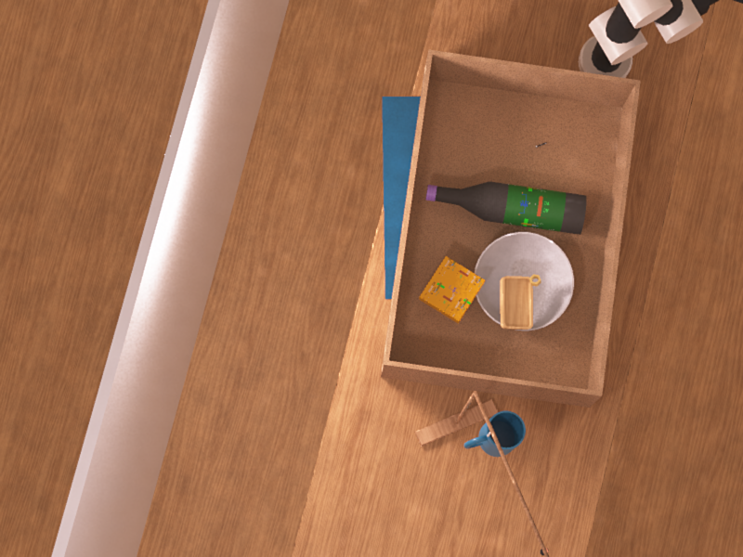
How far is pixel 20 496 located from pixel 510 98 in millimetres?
1512

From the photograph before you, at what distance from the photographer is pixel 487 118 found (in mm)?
4050

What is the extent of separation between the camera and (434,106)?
13.290 feet

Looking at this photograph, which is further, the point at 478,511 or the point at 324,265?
the point at 324,265

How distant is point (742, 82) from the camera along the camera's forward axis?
495.5cm

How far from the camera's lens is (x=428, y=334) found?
396.9 cm

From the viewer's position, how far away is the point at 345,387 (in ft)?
12.96

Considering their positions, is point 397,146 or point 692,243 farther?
point 692,243

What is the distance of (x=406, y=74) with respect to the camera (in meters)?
4.93

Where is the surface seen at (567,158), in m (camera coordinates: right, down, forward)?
(0.380, -0.233, 4.040)

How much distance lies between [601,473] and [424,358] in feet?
1.30

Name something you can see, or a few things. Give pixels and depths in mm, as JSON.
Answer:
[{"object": "tray", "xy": [516, 303], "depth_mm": 3918}, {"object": "bowl", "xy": [527, 263], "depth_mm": 3995}]

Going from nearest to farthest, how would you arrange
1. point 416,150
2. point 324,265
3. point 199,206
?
point 416,150
point 199,206
point 324,265

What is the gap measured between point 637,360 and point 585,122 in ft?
3.08

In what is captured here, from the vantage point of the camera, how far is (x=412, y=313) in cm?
397.5

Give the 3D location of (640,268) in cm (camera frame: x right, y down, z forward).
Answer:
(51.6, -1.9, 400.8)

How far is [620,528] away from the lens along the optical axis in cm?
475.4

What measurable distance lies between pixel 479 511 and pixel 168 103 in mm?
1469
